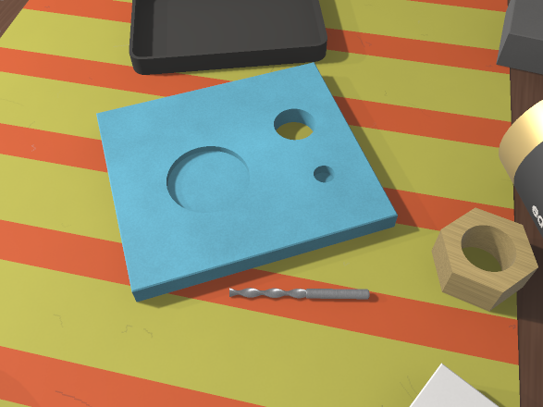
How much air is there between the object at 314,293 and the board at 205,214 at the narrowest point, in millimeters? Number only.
7

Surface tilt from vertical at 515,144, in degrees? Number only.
11

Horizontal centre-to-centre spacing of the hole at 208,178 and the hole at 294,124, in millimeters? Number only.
49

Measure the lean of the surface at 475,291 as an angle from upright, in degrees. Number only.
0

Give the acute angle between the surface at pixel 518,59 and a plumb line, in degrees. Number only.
0

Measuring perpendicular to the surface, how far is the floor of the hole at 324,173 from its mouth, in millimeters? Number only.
5

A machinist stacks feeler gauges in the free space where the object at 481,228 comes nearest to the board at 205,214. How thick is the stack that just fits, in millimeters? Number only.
18

